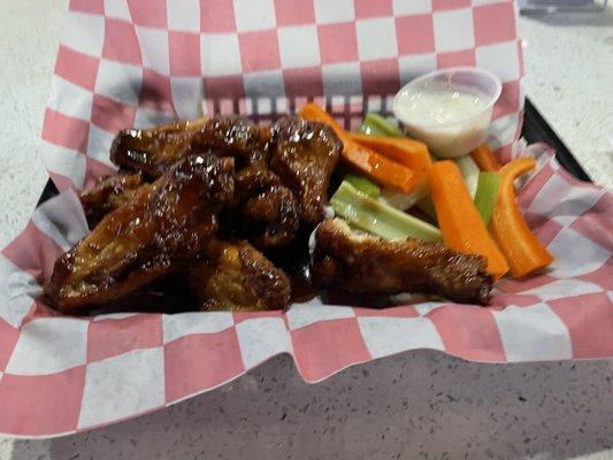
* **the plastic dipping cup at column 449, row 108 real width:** 5.8 centimetres
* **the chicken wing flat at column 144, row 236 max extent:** 10.4 centimetres
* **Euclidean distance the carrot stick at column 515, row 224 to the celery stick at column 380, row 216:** 7.0 centimetres
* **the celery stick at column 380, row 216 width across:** 1.6 centimetres
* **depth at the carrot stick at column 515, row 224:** 49.3 centimetres
